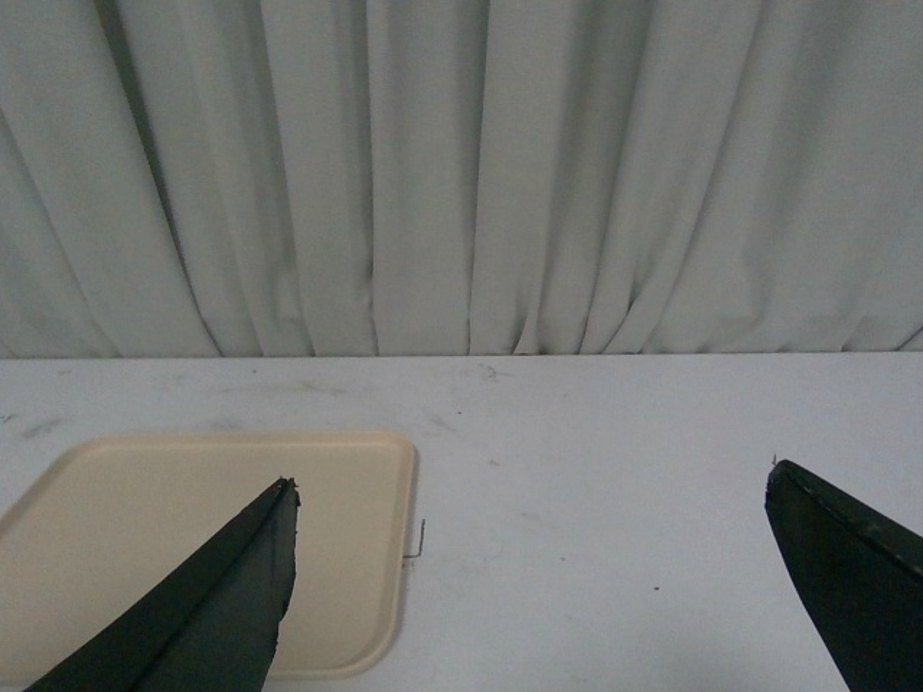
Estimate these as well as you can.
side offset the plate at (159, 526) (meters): 0.24 left
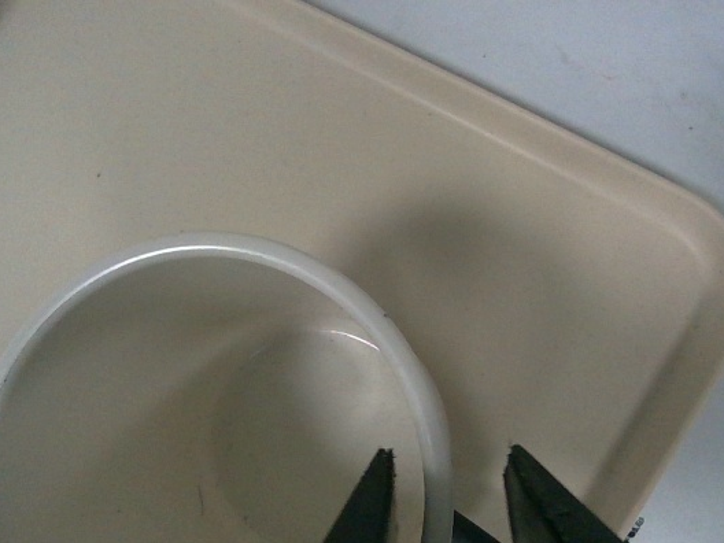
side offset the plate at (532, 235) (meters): 0.04 right
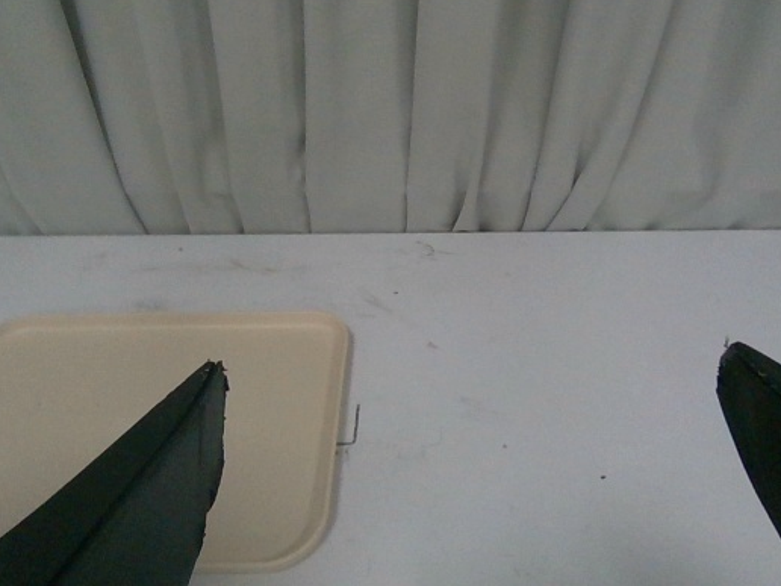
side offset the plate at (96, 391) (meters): 0.24 left
